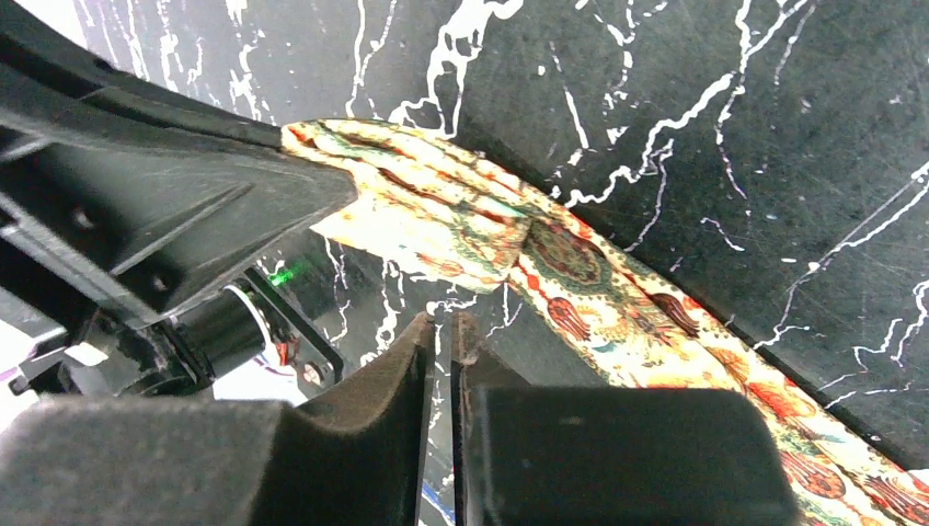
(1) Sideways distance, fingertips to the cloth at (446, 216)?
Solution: right 0.2 centimeters
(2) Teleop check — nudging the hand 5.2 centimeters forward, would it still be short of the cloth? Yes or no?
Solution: no
